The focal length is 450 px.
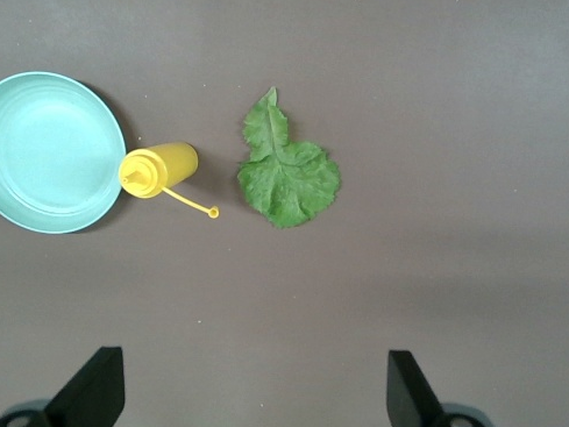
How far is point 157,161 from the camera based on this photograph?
42.9 cm

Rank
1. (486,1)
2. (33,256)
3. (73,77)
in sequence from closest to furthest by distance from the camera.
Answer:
1. (486,1)
2. (73,77)
3. (33,256)

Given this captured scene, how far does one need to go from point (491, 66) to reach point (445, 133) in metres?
0.10

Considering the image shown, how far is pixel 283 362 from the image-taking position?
0.63 m

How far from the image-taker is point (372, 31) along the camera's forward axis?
1.725ft

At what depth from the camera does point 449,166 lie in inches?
22.03

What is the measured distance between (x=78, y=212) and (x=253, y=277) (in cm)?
23.9

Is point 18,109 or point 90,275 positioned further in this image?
point 90,275

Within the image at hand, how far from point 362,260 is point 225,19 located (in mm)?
346

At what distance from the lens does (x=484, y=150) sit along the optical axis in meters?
0.55

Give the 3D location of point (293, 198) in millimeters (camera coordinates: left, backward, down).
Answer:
(-12, -567, -19)

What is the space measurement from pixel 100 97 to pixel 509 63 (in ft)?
1.64

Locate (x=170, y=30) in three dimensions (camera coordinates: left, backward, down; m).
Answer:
(0.137, -0.534, -0.220)

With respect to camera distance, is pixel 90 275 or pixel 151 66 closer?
pixel 151 66

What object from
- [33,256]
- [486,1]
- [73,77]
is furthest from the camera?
[33,256]

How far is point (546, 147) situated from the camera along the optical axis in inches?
21.64

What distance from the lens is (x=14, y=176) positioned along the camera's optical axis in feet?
1.89

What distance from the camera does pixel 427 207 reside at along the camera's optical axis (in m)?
0.57

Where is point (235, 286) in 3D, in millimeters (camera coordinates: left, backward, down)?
(65, -606, 97)

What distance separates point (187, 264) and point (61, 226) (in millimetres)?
166

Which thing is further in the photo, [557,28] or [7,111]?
[7,111]

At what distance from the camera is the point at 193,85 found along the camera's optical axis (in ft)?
1.80

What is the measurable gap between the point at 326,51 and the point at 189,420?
21.27 inches
